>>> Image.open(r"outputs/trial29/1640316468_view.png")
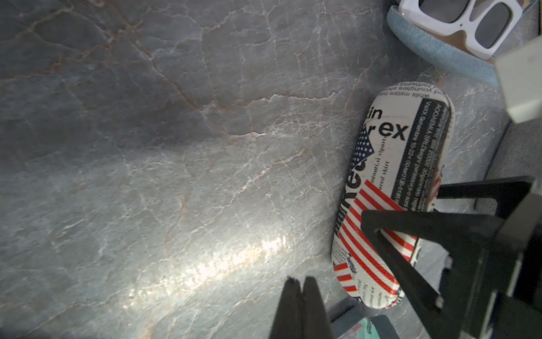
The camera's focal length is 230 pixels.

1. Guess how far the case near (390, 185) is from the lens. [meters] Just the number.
0.158
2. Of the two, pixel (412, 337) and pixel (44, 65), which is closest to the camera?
pixel (44, 65)
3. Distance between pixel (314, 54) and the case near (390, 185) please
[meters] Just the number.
0.103
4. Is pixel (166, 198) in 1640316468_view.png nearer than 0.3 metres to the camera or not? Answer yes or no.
Yes.
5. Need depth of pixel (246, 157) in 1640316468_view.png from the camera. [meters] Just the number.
0.159
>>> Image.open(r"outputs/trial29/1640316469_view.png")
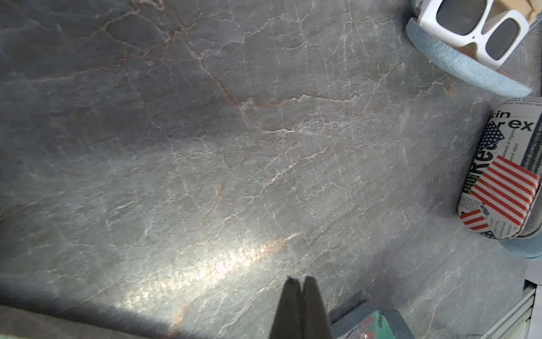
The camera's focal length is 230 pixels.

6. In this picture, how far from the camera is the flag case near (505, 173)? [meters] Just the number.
0.235
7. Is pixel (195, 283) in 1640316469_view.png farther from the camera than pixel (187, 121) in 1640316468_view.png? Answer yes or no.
Yes.
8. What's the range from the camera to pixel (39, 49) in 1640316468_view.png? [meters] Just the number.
0.113
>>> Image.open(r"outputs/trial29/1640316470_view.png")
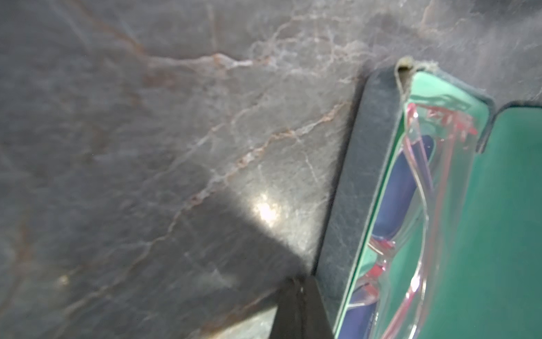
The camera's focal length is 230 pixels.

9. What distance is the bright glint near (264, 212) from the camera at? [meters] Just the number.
0.080
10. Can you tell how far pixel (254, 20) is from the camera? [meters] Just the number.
0.059
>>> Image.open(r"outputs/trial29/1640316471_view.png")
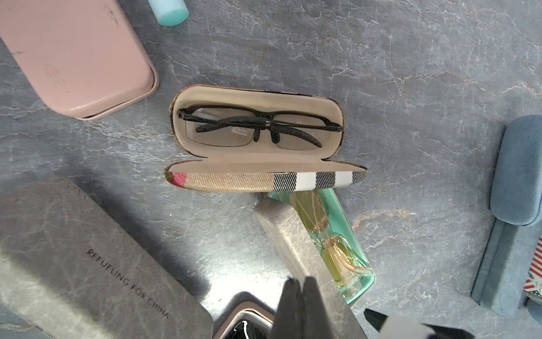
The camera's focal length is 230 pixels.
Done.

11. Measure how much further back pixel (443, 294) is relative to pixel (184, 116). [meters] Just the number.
0.142
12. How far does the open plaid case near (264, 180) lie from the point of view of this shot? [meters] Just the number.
0.161
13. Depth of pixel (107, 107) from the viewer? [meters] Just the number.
0.182
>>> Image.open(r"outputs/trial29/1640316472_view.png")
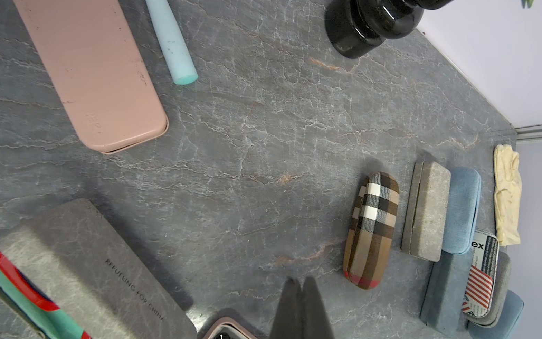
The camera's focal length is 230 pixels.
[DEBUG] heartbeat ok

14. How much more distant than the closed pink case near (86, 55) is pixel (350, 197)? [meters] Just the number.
0.147
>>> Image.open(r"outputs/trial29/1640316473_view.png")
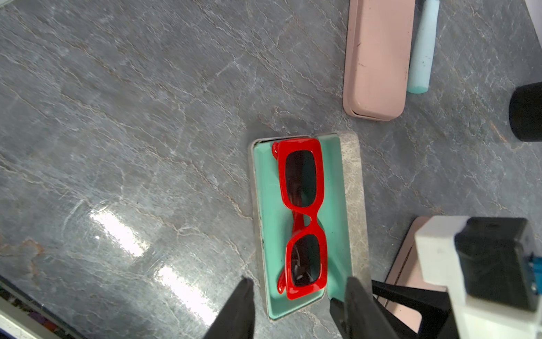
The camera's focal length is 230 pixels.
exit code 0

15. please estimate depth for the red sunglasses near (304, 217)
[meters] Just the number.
0.201
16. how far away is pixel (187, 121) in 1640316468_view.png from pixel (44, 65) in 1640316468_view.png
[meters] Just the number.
0.063
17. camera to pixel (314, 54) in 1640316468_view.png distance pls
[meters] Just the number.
0.161
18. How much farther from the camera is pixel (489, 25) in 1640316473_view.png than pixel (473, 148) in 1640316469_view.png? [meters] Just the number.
0.054
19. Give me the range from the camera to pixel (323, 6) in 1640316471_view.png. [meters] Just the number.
0.241
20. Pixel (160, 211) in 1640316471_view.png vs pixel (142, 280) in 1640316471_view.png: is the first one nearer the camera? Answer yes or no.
No.
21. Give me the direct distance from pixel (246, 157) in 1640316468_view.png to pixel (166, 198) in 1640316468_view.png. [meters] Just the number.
0.053
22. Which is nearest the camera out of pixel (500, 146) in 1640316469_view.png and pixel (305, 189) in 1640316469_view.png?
pixel (305, 189) in 1640316469_view.png
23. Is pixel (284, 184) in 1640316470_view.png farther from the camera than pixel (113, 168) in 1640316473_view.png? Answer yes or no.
No.
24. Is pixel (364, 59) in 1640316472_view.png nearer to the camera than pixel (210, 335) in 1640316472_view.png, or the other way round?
pixel (210, 335) in 1640316472_view.png
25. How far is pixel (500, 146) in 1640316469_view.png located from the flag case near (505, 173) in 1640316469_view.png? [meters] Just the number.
0.031
